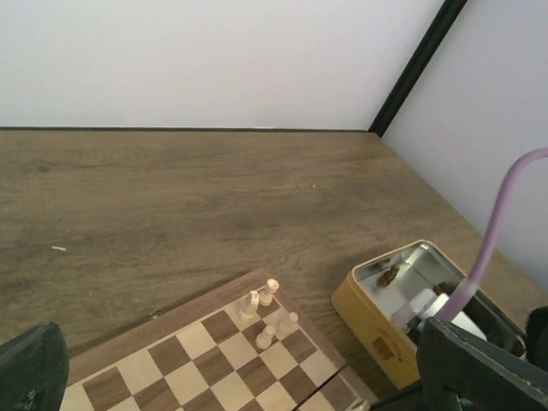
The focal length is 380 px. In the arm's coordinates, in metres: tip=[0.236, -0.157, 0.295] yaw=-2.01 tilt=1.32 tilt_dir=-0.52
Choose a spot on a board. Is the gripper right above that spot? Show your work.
Board: pixel (188, 374)
Going straight down, the gripper lands: below the image
Offset right in the image ≈ 0.024 m
Offset up in the image ≈ 0.118 m
Image right, in the arm's axes = (cos(yaw), sin(yaw)) = (cos(-2.01), sin(-2.01)) = (-0.425, -0.905)
Image up, in the arm's axes = (-sin(yaw), cos(yaw)) = (0.905, -0.425)
Move = offset right * image right + offset up * image up = 0.024 * (-0.425, -0.905) + 0.118 * (0.905, -0.425) = (0.097, -0.072) m
Target = tip + move = (0.236, -0.157) + (0.097, -0.072) = (0.333, -0.229) m
Distance to move = sqrt(0.097^2 + (-0.072)^2) = 0.121 m
Lined up (within 0.02 m)? 0.121 >= 0.02, so no
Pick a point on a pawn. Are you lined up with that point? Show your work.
Pawn: pixel (263, 340)
Going straight down, the gripper lands: below the image
Offset right in the image ≈ 0.095 m
Offset up in the image ≈ 0.158 m
Image right, in the arm's axes = (cos(yaw), sin(yaw)) = (cos(-2.01), sin(-2.01)) = (-0.425, -0.905)
Image up, in the arm's axes = (-sin(yaw), cos(yaw)) = (0.905, -0.425)
Move = offset right * image right + offset up * image up = 0.095 * (-0.425, -0.905) + 0.158 * (0.905, -0.425) = (0.103, -0.153) m
Target = tip + move = (0.236, -0.157) + (0.103, -0.153) = (0.339, -0.310) m
Distance to move = sqrt(0.103^2 + (-0.153)^2) = 0.184 m
Lined up (within 0.02 m)? 0.184 >= 0.02, so no
